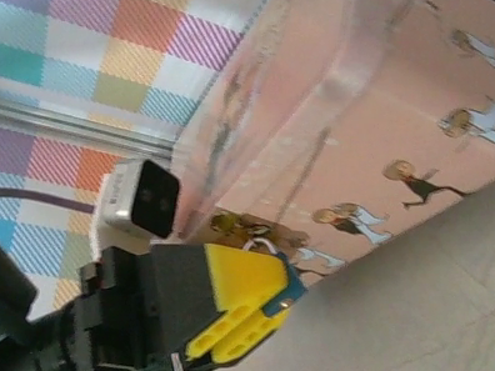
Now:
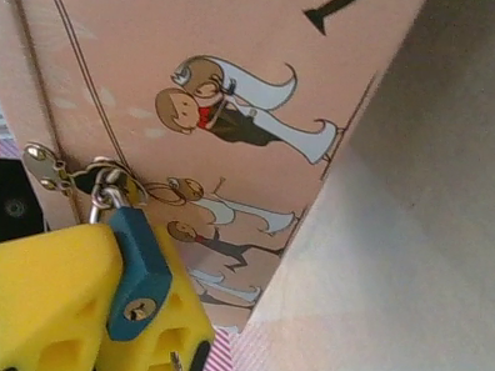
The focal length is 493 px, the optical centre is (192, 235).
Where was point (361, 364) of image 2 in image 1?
[282, 364]
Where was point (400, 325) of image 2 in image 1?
[317, 337]
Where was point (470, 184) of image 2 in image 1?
[378, 258]
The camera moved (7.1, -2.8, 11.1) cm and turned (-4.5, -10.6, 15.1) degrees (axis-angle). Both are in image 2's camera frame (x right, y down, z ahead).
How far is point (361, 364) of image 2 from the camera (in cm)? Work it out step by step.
Match in image 1: (282, 364)
Lens distortion: small
With the camera's turn undone = (282, 364) rotated by (4.5, 10.6, -15.1) degrees = (405, 289)
Shift in y = 289 − 364 = -75 px
Pixels from centre = 289 − 235 = 54 px
Depth = (focal length × move down − pixels from centre × move ahead) / shift = (493 × (-2.8) − 54 × 11.1) / (-75) = (-1380.4 − 599.4) / (-75) = -1979.8 / (-75) = 26.4 cm
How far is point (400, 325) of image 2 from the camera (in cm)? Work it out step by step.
Match in image 1: (317, 337)
Lens distortion: small
With the camera's turn undone = (317, 337) rotated by (4.5, 10.6, -15.1) degrees = (436, 253)
Shift in y = 253 − 325 = -72 px
Pixels from centre = 253 − 235 = 18 px
Depth = (focal length × move down − pixels from centre × move ahead) / shift = (493 × (-2.8) − 18 × 11.1) / (-72) = (-1380.4 − 199.8) / (-72) = -1580.2 / (-72) = 21.9 cm
